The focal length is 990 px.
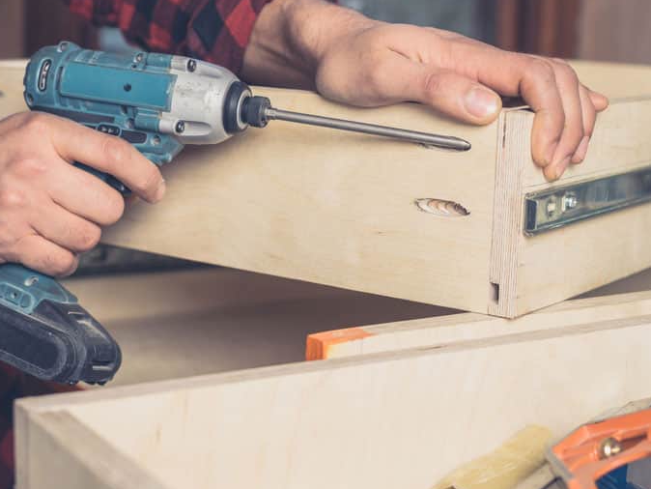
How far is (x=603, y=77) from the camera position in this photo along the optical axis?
126cm

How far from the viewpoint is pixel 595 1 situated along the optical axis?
2.18m

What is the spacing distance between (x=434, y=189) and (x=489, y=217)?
1.8 inches

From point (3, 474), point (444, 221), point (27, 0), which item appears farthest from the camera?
point (27, 0)

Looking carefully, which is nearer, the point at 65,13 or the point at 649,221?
the point at 649,221

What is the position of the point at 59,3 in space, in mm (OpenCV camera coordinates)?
(-445, -403, 1649)

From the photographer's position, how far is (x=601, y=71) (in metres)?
1.27

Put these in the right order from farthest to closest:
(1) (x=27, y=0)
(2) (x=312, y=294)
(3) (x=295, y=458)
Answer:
(1) (x=27, y=0), (2) (x=312, y=294), (3) (x=295, y=458)

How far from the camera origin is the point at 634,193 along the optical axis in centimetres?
81

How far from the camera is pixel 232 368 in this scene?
36.5 inches

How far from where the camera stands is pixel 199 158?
2.73 ft

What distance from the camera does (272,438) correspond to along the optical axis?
1.84ft

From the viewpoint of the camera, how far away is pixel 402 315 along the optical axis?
106 cm

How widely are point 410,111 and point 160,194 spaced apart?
0.71 feet

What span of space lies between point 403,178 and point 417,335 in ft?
0.42

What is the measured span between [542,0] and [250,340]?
1358 millimetres

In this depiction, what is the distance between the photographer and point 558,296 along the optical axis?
0.75 m

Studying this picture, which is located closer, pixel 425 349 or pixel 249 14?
pixel 425 349

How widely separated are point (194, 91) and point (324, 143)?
11cm

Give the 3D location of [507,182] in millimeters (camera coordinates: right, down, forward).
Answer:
(123, -42, 669)

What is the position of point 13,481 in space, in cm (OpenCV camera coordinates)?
(-31, 24, 99)

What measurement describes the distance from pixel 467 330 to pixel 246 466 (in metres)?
0.20

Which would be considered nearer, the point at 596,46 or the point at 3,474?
the point at 3,474
